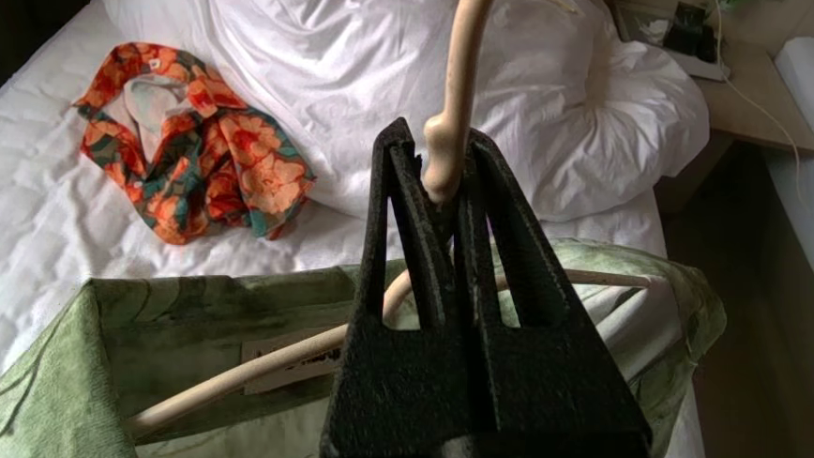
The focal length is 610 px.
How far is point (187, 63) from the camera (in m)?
0.978
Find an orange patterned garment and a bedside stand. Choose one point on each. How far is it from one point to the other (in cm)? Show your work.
Orange patterned garment: pixel (225, 175), depth ≈ 87.1 cm
Bedside stand: pixel (742, 123), depth ≈ 145.3 cm
Difference in the image plane ≈ 109.1 cm
Depth difference = 145.3 - 87.1 = 58.2 cm
Straight-line distance = √(difference in the image plane² + depth difference²) = √(109.1² + 58.2²) = 123.7 cm
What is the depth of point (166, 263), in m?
0.859
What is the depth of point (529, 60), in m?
0.944
